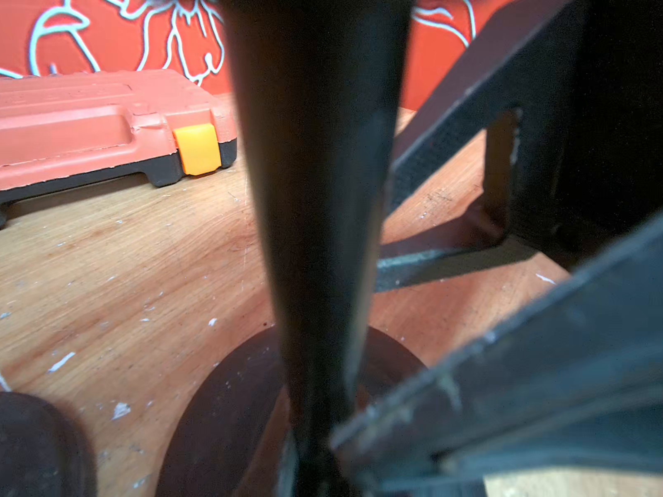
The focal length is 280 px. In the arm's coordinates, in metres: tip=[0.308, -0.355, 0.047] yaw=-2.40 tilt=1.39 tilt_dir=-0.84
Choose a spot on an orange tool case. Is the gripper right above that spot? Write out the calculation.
Orange tool case: at (17, 140)
Where the gripper would land: (318, 440)
Gap right in the image ~ -0.227 m
Gap up in the image ~ 0.161 m
Image right, in the arm's axes = (cos(yaw), sin(yaw)) = (cos(-2.40), sin(-2.40)) = (-0.737, -0.675)
Image up, in the arm's axes = (-sin(yaw), cos(yaw)) = (0.675, -0.737)
Move = gap right * image right + gap up * image up = -0.227 * (-0.737, -0.675) + 0.161 * (0.675, -0.737) = (0.276, 0.035) m
Goal = tip + move = (0.308, -0.355) + (0.276, 0.035) = (0.584, -0.320) m
Length of the move = sqrt(0.276**2 + 0.035**2) = 0.278 m
Lined up (within 0.02 m)? 0.278 >= 0.02, so no
